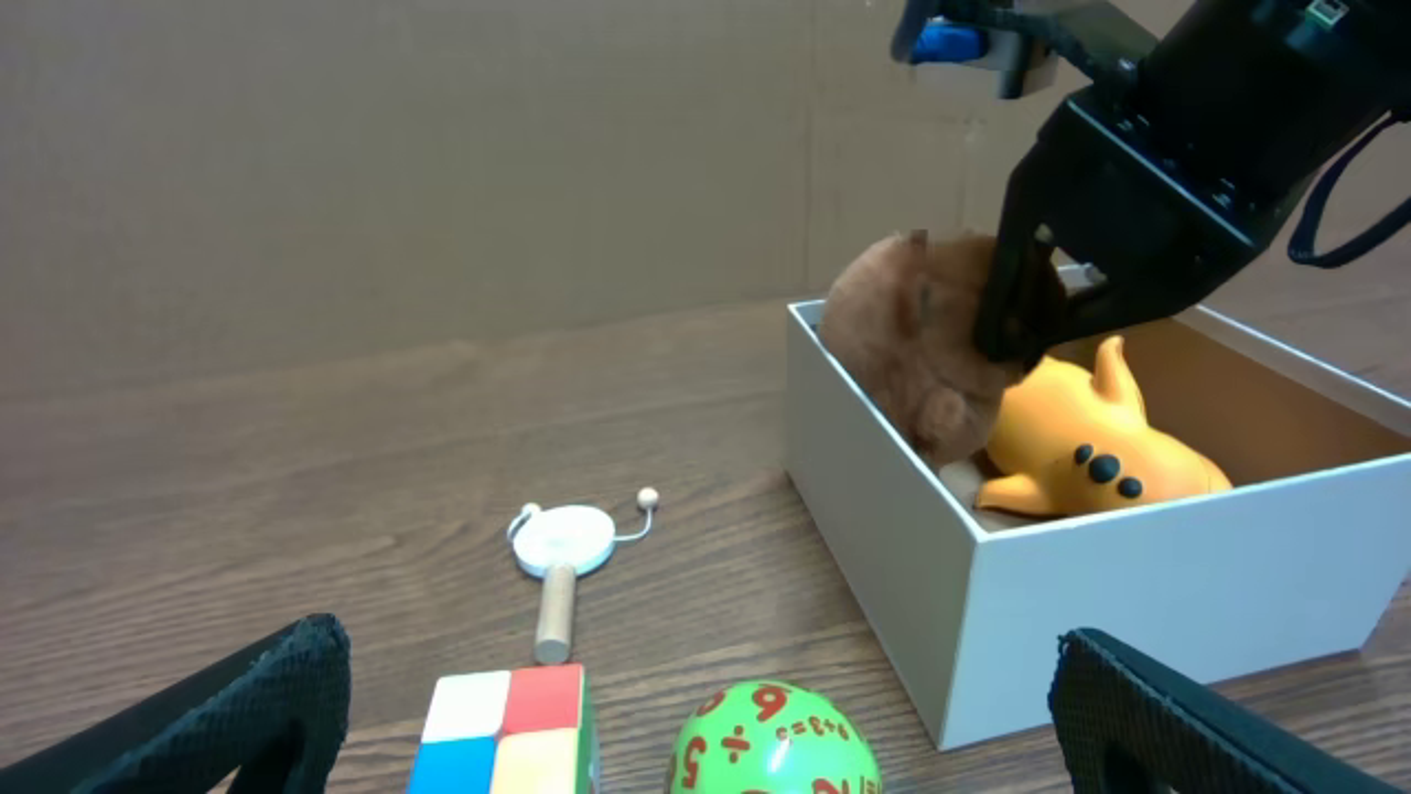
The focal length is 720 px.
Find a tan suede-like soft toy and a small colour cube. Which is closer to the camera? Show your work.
Tan suede-like soft toy: pixel (905, 298), depth ~ 30.0 cm
Small colour cube: pixel (508, 735), depth ~ 22.1 cm
Compare the depths: 22.1 < 30.0
Answer: small colour cube
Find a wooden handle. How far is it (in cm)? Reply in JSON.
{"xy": [556, 603], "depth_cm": 31.5}
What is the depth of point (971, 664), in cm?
23.7
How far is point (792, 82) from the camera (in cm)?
54.8
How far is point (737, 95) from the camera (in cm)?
54.4
